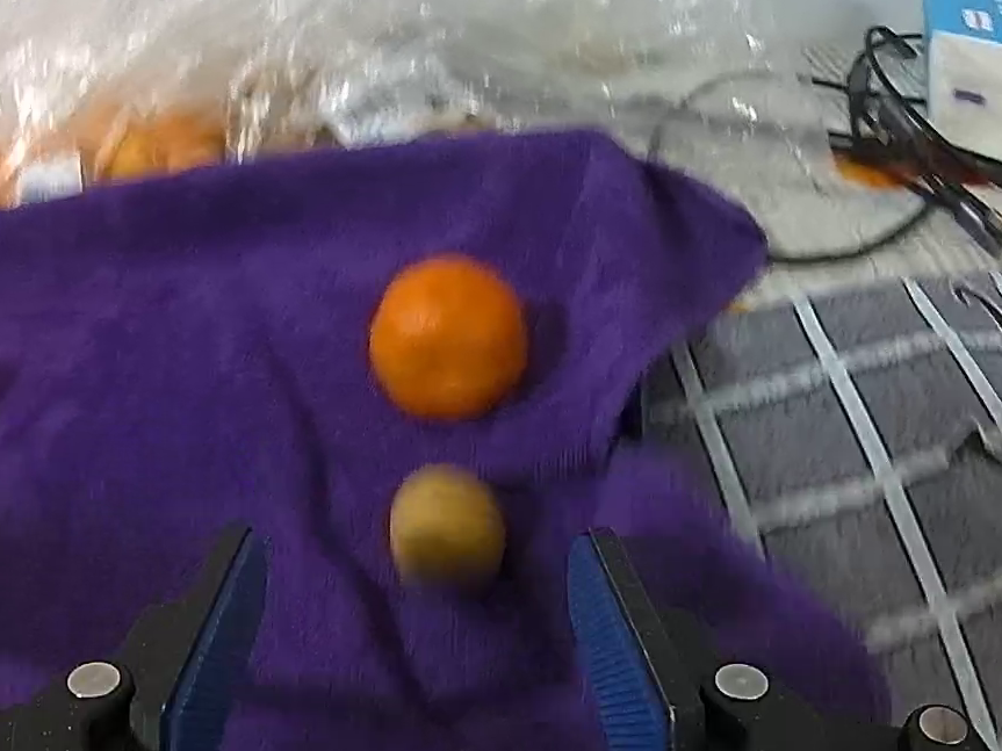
gripper opening for the yellow-green fruit (centimetres) ... 2.6
the yellow-green fruit camera range (centimetres) ... 15.4
the purple towel depth estimate (centimetres) ... 25.0
